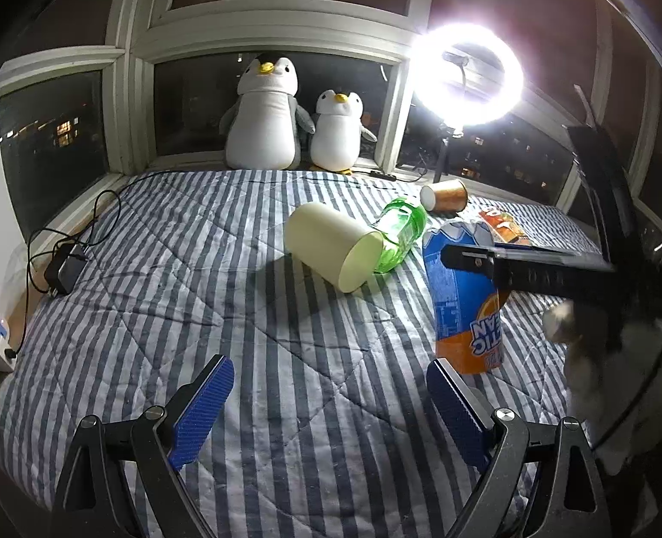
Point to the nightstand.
I can't tell, because I don't see any nightstand.
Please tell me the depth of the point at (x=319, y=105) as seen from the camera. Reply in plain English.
The point at (x=319, y=105) appears at a camera distance of 0.538 metres.
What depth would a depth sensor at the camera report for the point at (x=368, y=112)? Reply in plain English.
The camera sees the point at (x=368, y=112) at a depth of 0.630 metres.
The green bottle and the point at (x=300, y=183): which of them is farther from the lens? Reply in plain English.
Of the green bottle and the point at (x=300, y=183), the more remote from the camera is the point at (x=300, y=183).
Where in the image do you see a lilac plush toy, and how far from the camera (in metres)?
There isn't a lilac plush toy in this view.
